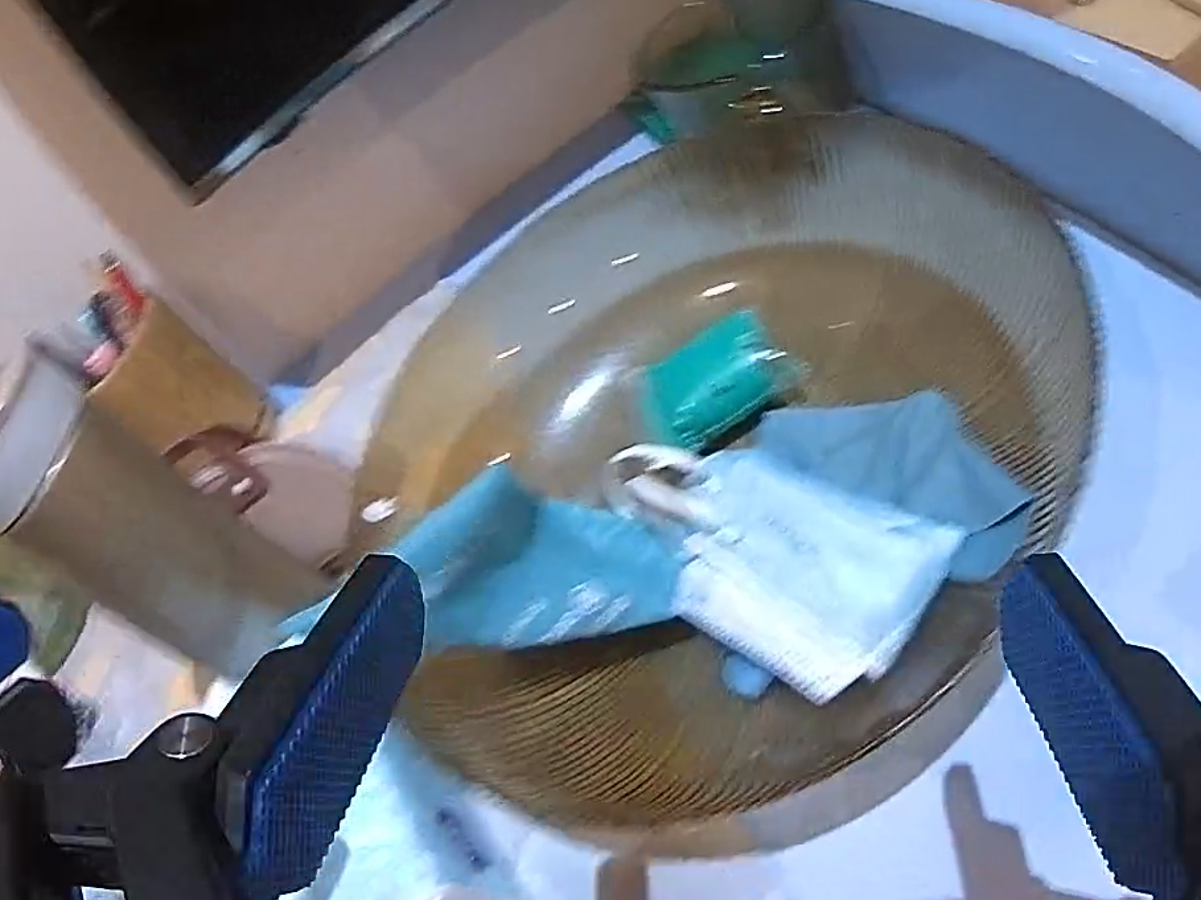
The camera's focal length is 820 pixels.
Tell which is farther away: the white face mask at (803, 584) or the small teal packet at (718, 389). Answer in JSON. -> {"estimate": "small teal packet"}
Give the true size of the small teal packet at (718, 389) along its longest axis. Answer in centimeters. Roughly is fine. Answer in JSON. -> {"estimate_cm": 6}
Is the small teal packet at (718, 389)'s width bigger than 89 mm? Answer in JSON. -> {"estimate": false}
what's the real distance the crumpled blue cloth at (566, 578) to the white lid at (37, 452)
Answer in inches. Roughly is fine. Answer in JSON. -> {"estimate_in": 7}
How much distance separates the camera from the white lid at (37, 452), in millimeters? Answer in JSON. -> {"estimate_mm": 201}
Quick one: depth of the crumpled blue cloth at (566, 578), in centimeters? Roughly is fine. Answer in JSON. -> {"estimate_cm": 24}
